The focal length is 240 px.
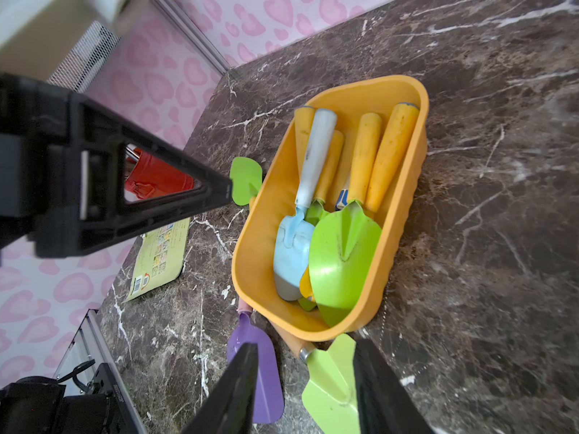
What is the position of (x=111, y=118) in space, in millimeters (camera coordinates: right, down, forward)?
(-77, -40, 110)

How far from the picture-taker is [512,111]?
0.719 feet

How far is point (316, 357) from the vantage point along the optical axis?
225mm

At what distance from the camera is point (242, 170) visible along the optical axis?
0.439 meters

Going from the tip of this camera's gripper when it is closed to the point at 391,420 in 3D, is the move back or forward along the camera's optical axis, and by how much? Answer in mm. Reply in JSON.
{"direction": "back", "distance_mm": 36}

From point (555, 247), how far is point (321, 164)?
0.198 meters

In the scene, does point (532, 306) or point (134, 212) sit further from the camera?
point (532, 306)

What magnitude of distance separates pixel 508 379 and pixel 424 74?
30.4 centimetres

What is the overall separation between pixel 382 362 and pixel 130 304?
587 mm

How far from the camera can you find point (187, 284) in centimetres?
42.6

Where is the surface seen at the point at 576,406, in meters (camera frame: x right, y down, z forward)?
(0.172, 0.105, 0.137)

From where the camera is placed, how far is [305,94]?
1.441 feet

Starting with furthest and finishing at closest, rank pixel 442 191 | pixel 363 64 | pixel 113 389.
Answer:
1. pixel 113 389
2. pixel 363 64
3. pixel 442 191

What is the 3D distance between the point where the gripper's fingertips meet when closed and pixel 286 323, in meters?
0.115

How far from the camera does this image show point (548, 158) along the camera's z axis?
0.189m

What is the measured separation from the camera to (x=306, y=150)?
0.885 ft

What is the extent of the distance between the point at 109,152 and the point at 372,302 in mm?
187

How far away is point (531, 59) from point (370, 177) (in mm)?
188

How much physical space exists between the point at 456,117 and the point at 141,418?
21.81 inches

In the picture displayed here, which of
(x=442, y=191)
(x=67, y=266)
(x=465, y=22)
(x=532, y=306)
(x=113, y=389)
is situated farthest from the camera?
(x=67, y=266)

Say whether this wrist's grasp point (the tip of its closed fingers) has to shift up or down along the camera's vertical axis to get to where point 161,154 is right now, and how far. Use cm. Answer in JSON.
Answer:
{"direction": "up", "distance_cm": 8.2}

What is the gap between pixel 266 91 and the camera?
53.3 centimetres

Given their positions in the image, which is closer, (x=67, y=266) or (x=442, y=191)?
(x=442, y=191)

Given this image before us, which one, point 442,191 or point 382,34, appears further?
point 382,34

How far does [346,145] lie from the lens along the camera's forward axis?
11.77 inches

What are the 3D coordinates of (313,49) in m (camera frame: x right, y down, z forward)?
(0.050, -0.314, 0.487)

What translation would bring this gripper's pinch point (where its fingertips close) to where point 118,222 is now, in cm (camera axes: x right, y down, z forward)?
(-8.7, -4.9, 2.6)
